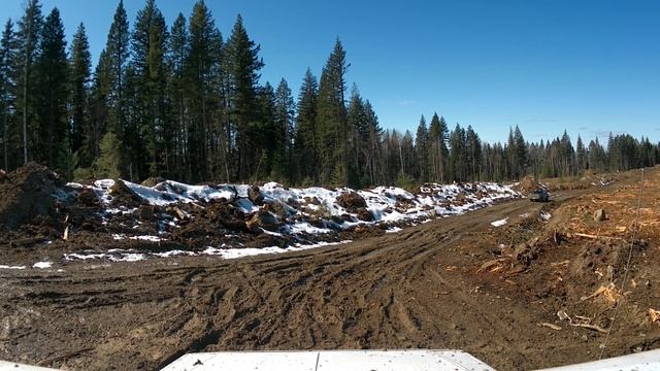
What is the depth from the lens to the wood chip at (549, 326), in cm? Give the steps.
Edges: (539, 323), (561, 329)
Real size parallel to the image plane ~ 30.3 cm
Size in the image = sqrt((561 - 539)**2 + (329 - 323)**2) = 23 px
Focal length ~ 470 px
Depth = focal length * real size / size in the image = 470 * 30.3 / 23 = 619.2 cm
